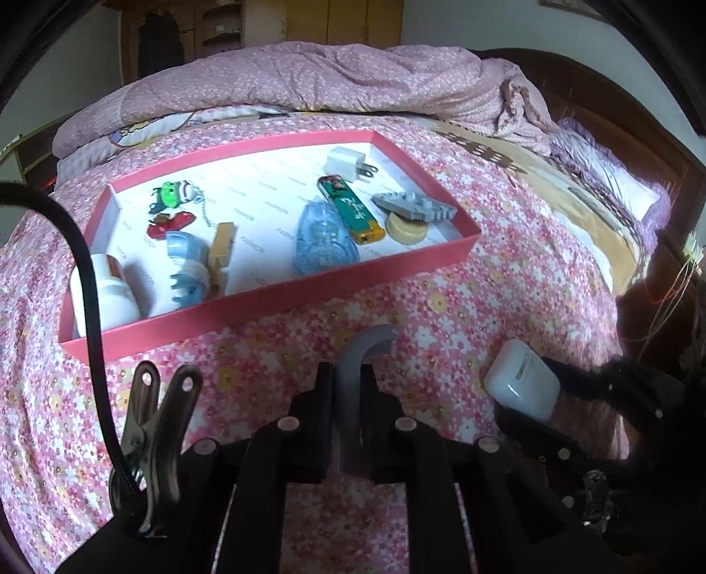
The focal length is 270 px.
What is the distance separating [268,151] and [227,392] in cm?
21.8

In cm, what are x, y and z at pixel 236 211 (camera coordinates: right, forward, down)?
(-8.3, 19.3, -7.1)

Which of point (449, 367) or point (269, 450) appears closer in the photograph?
point (269, 450)

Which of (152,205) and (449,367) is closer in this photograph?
(449,367)

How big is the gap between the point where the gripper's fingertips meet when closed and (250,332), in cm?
5.4

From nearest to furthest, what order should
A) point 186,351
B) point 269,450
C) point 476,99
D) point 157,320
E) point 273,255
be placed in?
point 269,450 → point 157,320 → point 186,351 → point 273,255 → point 476,99

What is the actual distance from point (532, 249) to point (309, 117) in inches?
19.05

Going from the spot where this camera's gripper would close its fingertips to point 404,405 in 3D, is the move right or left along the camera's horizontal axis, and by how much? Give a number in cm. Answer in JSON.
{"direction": "right", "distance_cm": 3.3}

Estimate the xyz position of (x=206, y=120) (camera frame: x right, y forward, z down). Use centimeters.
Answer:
(-35.0, 51.9, -47.0)

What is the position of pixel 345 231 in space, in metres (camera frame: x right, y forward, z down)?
(0.003, 0.179, -0.048)

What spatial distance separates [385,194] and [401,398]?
16.4 cm

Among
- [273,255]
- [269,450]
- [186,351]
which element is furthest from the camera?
[273,255]

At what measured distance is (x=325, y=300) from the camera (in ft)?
0.516

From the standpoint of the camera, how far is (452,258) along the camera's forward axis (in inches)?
7.10

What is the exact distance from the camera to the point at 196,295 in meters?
0.125

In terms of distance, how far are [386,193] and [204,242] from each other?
0.494 feet

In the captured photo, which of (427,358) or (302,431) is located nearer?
(302,431)

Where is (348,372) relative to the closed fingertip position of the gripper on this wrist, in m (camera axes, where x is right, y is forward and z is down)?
(0.003, -0.021, -0.005)

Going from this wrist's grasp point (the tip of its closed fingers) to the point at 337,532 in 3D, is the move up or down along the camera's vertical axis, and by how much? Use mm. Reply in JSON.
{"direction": "down", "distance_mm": 71}

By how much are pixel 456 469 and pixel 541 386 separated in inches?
4.07

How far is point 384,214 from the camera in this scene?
0.209 metres

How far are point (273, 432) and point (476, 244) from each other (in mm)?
210

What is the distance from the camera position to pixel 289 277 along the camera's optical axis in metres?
0.163

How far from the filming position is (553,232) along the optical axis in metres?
0.210

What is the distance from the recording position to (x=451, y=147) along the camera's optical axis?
371 millimetres

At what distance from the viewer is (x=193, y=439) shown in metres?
0.105

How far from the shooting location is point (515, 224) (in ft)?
0.698
